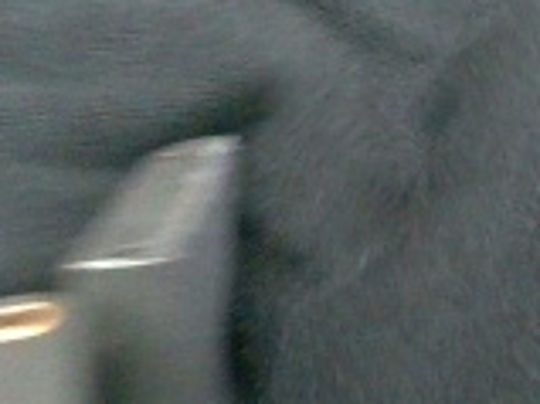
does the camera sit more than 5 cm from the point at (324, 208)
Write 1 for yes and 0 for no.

1

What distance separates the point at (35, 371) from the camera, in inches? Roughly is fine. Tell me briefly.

Measured from the camera, the point at (35, 371) is 3 in away.

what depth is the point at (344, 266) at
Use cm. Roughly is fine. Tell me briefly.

The estimated depth of the point at (344, 266) from the camera is 9 cm.

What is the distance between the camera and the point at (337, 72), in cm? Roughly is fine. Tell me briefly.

From the viewpoint of this photo, the point at (337, 72) is 10 cm away.

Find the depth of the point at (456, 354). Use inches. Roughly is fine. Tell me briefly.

Relative to the camera, the point at (456, 354) sits at a depth of 3 in.

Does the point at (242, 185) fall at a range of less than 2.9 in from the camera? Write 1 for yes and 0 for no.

0

